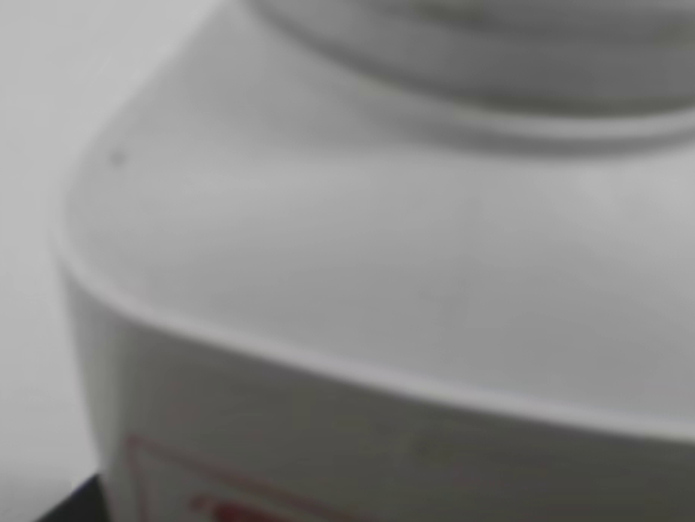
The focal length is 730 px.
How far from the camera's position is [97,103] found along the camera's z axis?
291mm

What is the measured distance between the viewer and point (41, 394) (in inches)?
7.25

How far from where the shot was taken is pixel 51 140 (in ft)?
0.881

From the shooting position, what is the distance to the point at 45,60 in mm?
312

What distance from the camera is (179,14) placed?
1.187 feet

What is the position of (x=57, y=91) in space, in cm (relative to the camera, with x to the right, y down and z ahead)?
(-11.6, -6.8, 29.5)

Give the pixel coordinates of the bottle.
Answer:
[448, 293]

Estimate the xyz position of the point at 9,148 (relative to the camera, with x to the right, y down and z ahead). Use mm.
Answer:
(-119, -40, 261)

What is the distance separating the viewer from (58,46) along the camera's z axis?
322mm

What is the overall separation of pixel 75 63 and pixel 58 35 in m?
0.029

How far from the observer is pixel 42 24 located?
13.22 inches

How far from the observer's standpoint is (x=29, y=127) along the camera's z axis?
10.76 inches
